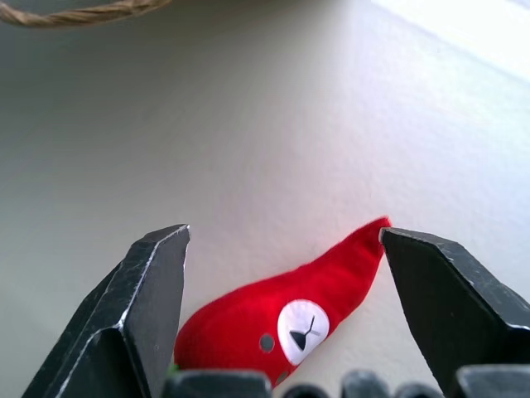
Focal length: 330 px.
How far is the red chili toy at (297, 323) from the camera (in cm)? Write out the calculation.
Physical size: about 3.7 cm
Endpoints: (274, 277), (311, 351)
Apparent size = sqrt((311 - 274)^2 + (351 - 277)^2) = 83 px
Depth = focal length * physical size / apparent size = 330 * 3.7 / 83 = 14.7 cm
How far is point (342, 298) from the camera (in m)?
0.155
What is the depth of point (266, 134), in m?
0.202
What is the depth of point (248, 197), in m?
0.188
